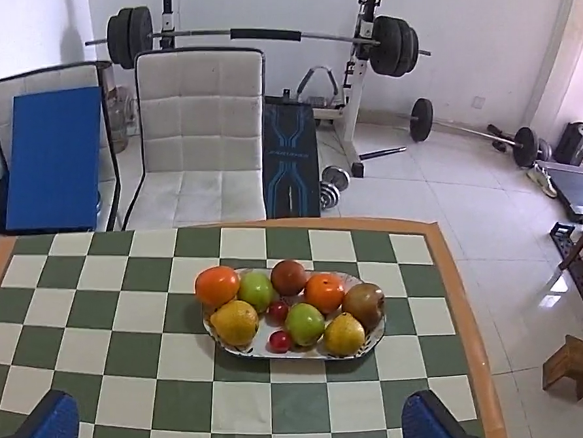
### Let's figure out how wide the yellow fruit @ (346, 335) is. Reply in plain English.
To grasp the yellow fruit @ (346, 335), the gripper must open about 0.059 m.

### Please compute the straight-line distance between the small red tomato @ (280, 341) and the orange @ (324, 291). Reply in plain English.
Taking depth into account, the small red tomato @ (280, 341) and the orange @ (324, 291) are 0.102 m apart.

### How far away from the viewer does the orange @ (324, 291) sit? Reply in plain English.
The camera is separated from the orange @ (324, 291) by 0.587 m.

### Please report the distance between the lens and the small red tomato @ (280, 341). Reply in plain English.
Seen from the camera, the small red tomato @ (280, 341) lies at a depth of 0.558 m.

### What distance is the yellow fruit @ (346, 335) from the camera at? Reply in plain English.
From the lens, the yellow fruit @ (346, 335) is about 0.531 m away.

